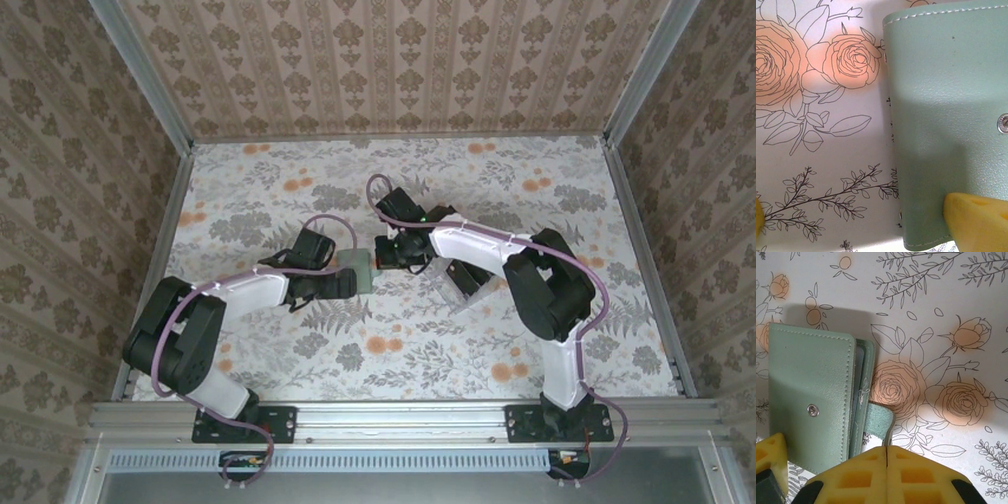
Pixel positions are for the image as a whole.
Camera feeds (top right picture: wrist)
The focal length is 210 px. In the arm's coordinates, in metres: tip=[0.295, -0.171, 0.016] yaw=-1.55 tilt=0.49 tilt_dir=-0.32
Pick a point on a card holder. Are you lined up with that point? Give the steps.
Card holder: pixel (946, 105)
Where the gripper would land: (855, 197)
Gap right in the picture ~ 0.036 m
Gap up in the picture ~ 0.042 m
Picture right, in the arm's axes = (cos(yaw), sin(yaw)) = (cos(-1.55), sin(-1.55)) = (0.021, -1.000)
Picture up, in the arm's axes = (-sin(yaw), cos(yaw)) = (1.000, 0.021)
Move = gap right * picture right + gap up * picture up = 0.036 * (0.021, -1.000) + 0.042 * (1.000, 0.021) = (0.043, -0.035) m
Target = tip + move = (0.295, -0.171) + (0.043, -0.035) = (0.338, -0.206) m
Distance to move = sqrt(0.043**2 + (-0.035)**2) = 0.055 m
Lined up (within 0.02 m)? 0.055 >= 0.02, so no
